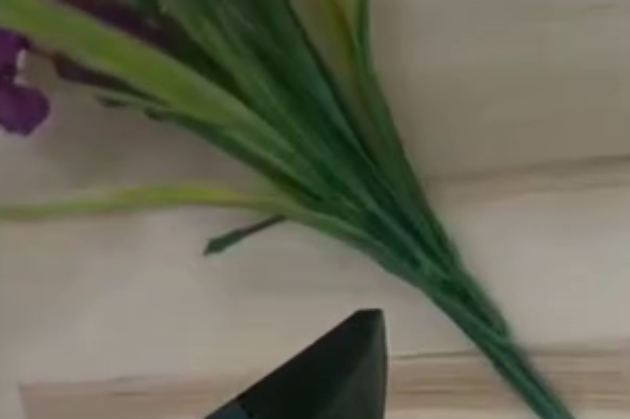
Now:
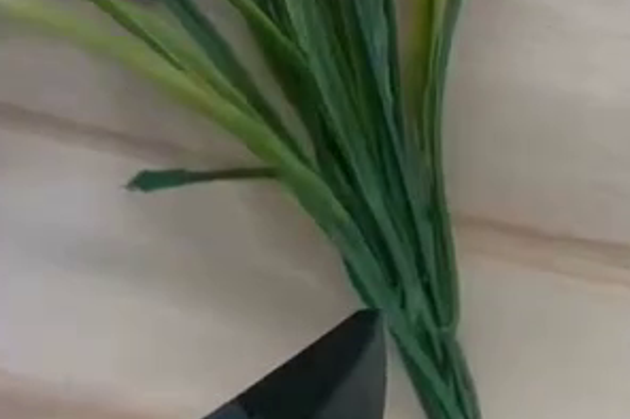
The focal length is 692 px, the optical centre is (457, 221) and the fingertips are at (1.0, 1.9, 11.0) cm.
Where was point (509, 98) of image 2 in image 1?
[437, 78]
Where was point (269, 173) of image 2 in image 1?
[293, 217]
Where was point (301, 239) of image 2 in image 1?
[338, 249]
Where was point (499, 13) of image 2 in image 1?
[402, 20]
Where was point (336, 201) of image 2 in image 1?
[343, 221]
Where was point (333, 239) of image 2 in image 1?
[355, 246]
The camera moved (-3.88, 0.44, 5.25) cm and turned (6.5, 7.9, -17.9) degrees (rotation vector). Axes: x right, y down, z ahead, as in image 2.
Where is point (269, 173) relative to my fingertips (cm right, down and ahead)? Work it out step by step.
In image 1: (293, 217)
Lens distortion: small
Corrected for the turn = (293, 217) rotated by (-6.5, -7.9, 17.9) degrees = (187, 228)
Parallax in x = 187 - 269 = -82 px
Pixels from centre = 187 - 457 = -270 px
Depth = (focal length × move right - pixels from centre × move ahead) / parallax = (692 × (-3.88) - (-270) × 5.25) / (-82) = (-2684.96 - (-1417.5)) / (-82) = -1267.46 / (-82) = 15.5 cm
Right of the camera = (x - centre x) × depth / focal length = (269 - 457) × 15.5 / 692 = -4.2 cm
Down from the camera = (y - centre y) × depth / focal length = (173 - 221) × 15.5 / 692 = -1.1 cm
Offset = (right, down, depth) - fingertips = (-4.2, -1.1, 15.5) - (1.0, 1.9, 11.0) = (-5.2, -3.0, 4.5) cm
Between the fingers? no
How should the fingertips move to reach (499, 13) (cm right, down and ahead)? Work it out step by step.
In image 1: (402, 20)
Lens distortion: small
Corrected for the turn = (402, 20) rotated by (-6.5, -7.9, 17.9) degrees = (361, 78)
Parallax in x = 361 - 499 = -138 px
Pixels from centre = 361 - 457 = -96 px
Depth = (focal length × move right - pixels from centre × move ahead) / parallax = (692 × (-3.88) - (-96) × 5.25) / (-138) = (-2684.96 - (-504)) / (-138) = -2180.96 / (-138) = 15.8 cm
Right of the camera = (x - centre x) × depth / focal length = (499 - 457) × 15.8 / 692 = 1.0 cm
Down from the camera = (y - centre y) × depth / focal length = (13 - 221) × 15.8 / 692 = -4.7 cm
Offset = (right, down, depth) - fingertips = (1.0, -4.7, 15.8) - (1.0, 1.9, 11.0) = (0.0, -6.6, 4.8) cm
Between the fingers? no
